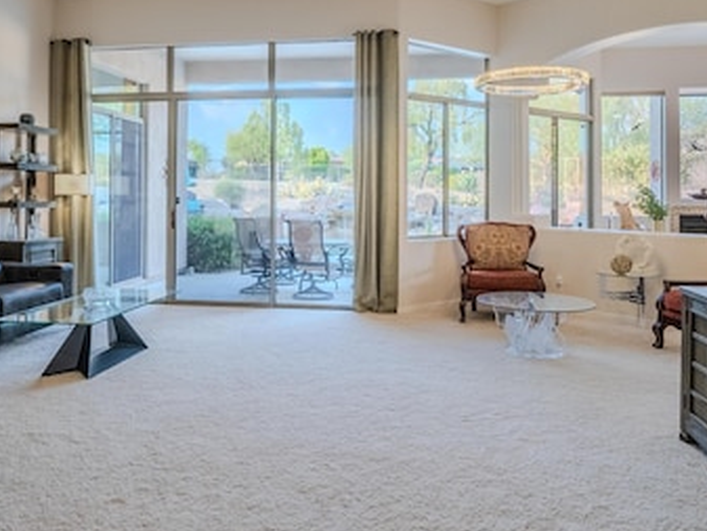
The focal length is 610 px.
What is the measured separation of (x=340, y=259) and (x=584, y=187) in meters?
3.76

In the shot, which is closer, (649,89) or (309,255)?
(309,255)

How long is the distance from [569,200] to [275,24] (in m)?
4.53

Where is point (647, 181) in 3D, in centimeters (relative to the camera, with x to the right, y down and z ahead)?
(440, -132, 969)

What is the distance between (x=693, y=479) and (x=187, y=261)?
5.58 meters

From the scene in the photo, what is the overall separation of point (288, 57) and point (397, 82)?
1320mm

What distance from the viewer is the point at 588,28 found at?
6532mm

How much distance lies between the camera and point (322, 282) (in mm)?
7227

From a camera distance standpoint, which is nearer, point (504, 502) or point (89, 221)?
point (504, 502)

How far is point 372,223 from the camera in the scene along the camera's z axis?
262 inches

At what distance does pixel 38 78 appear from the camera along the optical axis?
6564mm

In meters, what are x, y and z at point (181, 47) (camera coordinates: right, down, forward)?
(-2.02, -2.55, 6.77)

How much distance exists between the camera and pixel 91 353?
14.7 feet

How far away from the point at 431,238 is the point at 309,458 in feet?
14.5

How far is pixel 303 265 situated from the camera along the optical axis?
7073mm

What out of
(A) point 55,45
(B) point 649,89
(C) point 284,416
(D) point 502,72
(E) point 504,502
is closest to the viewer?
(E) point 504,502

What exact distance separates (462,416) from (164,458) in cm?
169

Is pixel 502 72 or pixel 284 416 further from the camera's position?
pixel 502 72

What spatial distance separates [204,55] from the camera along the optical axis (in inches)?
272

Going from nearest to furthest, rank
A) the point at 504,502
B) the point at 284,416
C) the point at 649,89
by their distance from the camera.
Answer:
the point at 504,502, the point at 284,416, the point at 649,89

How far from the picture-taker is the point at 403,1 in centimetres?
652

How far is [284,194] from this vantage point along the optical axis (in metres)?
7.02

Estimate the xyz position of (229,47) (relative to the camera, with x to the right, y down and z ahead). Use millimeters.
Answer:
(-1445, -2535, 6777)
